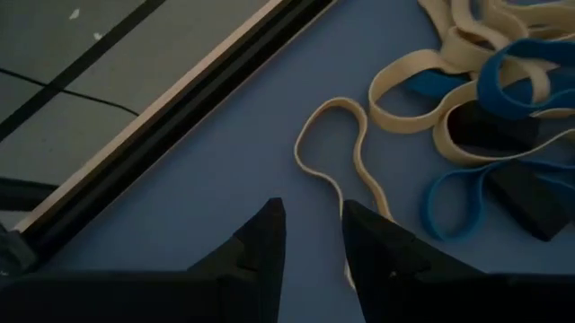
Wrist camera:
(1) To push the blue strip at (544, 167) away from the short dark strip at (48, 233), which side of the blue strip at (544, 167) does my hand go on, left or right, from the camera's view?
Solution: left
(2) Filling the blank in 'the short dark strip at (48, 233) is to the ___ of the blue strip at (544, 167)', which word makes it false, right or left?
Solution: right
